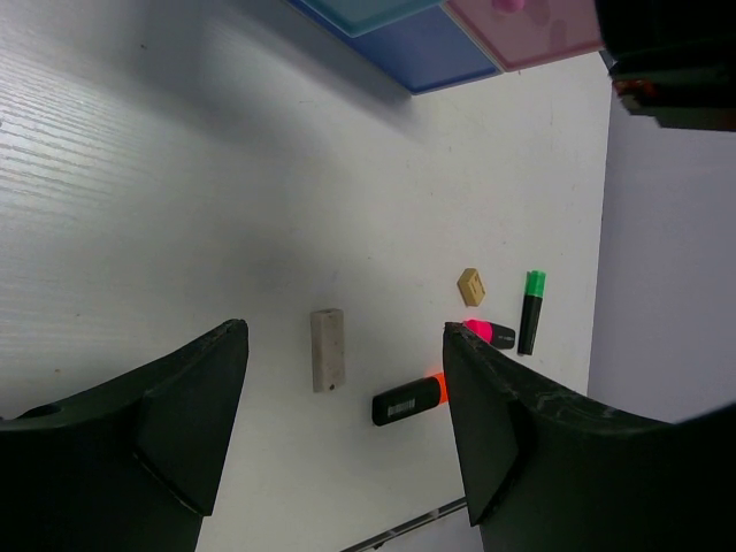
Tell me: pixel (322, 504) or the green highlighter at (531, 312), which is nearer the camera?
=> pixel (322, 504)
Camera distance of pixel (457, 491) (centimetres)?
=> 46.2cm
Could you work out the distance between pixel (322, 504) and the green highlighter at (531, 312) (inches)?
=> 14.0in
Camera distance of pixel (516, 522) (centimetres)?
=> 7.9cm
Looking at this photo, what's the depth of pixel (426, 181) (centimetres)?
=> 39.4cm
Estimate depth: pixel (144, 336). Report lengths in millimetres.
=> 222mm
